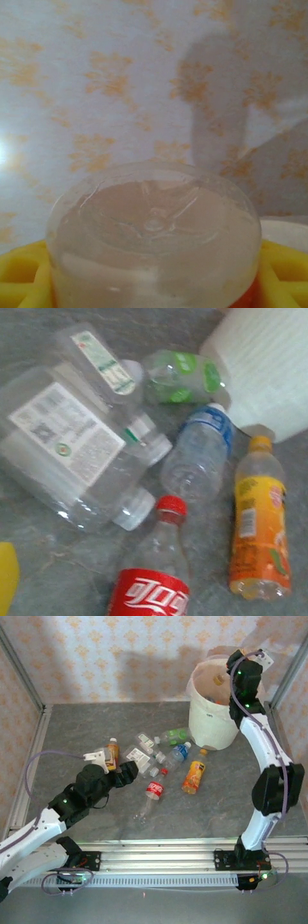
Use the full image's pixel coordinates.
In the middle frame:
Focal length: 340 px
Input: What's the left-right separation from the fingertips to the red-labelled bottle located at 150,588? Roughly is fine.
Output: Left by 2 cm
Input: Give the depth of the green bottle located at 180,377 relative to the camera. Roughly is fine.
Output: 41 cm
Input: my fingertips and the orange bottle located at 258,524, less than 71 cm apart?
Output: Yes
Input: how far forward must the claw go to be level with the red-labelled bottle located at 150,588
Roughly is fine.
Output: 11 cm
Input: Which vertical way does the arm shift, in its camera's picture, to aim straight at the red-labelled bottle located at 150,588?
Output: Down
